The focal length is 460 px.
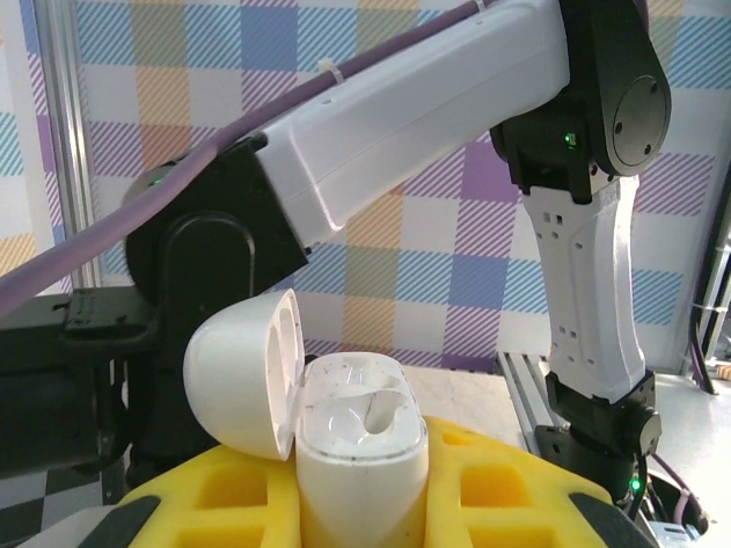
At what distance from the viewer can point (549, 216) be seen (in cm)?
32.8

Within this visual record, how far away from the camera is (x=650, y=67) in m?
0.25

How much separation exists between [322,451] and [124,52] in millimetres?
838

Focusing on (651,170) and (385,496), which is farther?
(651,170)

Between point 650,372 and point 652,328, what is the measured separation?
39.4cm

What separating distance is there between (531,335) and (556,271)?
0.44 metres

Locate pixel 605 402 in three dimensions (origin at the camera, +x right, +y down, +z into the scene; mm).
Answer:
(203, 109, 386)

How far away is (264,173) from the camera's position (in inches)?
7.00

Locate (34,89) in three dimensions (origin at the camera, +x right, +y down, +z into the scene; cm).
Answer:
(-51.0, -28.4, 68.6)

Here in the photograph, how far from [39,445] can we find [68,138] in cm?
72.4

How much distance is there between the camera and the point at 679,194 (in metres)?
0.68

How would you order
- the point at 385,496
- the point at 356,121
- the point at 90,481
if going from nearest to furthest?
1. the point at 385,496
2. the point at 356,121
3. the point at 90,481

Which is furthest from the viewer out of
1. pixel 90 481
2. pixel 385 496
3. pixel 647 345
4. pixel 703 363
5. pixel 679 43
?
pixel 647 345

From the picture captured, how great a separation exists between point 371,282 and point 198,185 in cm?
60.6

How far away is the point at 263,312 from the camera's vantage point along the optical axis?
0.07 metres

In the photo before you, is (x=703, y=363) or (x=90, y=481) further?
(x=703, y=363)

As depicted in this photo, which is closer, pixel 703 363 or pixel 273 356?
pixel 273 356

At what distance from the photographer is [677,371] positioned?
73.8 centimetres

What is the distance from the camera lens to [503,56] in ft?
0.75

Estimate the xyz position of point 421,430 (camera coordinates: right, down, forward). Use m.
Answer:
(0.008, 0.022, 0.065)

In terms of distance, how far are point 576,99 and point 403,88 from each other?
11.3 centimetres

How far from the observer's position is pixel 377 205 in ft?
2.39

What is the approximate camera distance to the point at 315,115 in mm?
190
